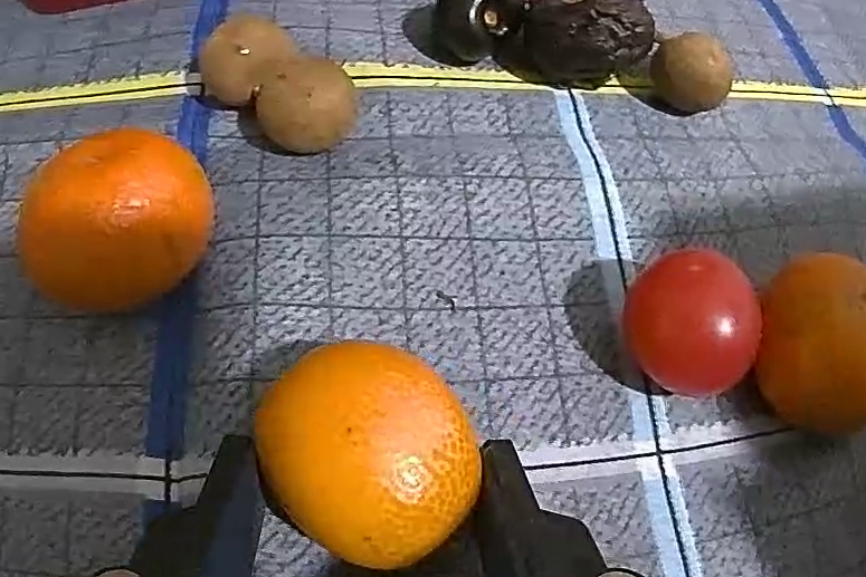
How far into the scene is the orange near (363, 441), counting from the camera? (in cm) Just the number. 10.5
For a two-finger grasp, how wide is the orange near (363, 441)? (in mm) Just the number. 39
